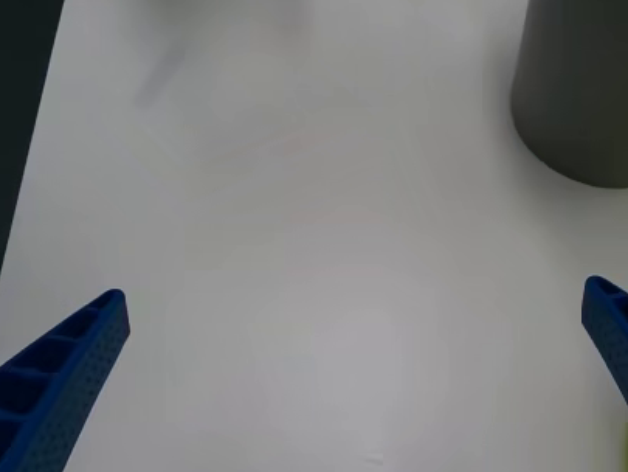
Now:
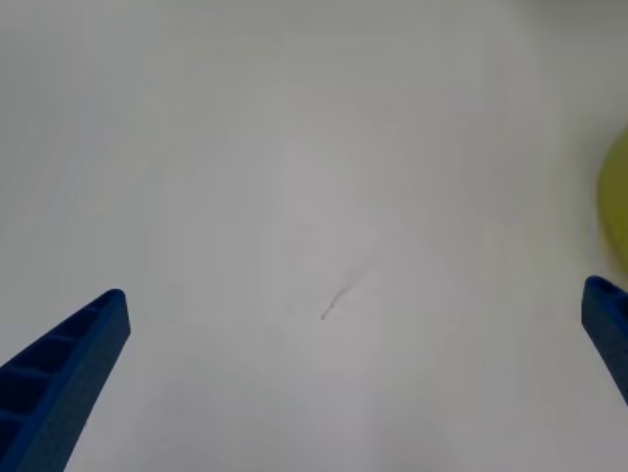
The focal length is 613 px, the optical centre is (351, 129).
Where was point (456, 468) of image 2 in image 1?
out of view
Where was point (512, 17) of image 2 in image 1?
[530, 239]
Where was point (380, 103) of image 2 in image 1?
[392, 336]
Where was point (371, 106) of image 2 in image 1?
[382, 340]
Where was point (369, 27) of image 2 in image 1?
[385, 250]
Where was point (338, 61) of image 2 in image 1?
[352, 288]
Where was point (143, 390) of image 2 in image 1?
out of view
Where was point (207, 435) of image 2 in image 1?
out of view
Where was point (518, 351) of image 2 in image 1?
out of view
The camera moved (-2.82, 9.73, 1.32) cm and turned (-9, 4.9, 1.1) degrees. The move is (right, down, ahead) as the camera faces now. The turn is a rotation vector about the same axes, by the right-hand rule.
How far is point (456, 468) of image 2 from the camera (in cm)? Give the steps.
Match in image 1: out of view, so can't triangulate
Depth by eye ~ 34.6 cm
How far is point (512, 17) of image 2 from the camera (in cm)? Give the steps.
Match in image 1: (530, 239)
Lens distortion: small
Without the rotation = (530, 239) rotated by (9, -4.9, -1.1) degrees = (473, 137)
Parallax in y = 137 - 17 = 120 px
Pixels from centre = 137 - 129 = 8 px
Depth = (focal length * move down - pixels from centre * move ahead) / parallax = (613 * 9.73 - 8 * 1.32) / 120 = (5964.49 - 10.56) / 120 = 5953.93 / 120 = 49.6 cm
